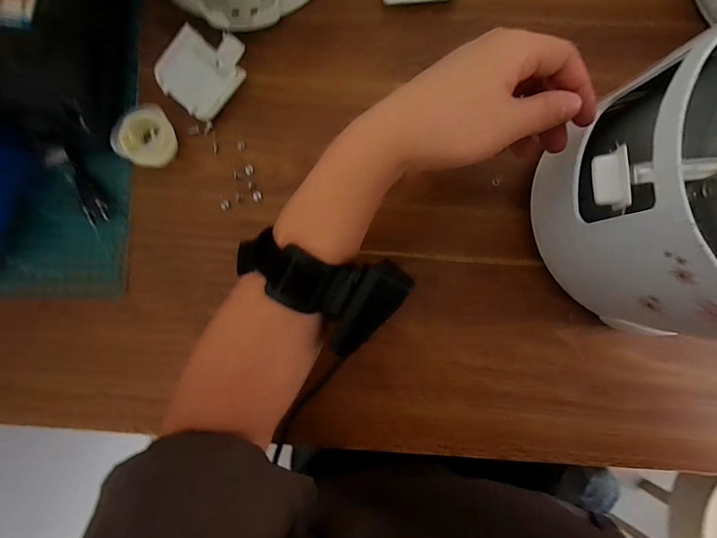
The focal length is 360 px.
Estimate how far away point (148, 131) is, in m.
0.314
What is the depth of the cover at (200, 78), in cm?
33.6
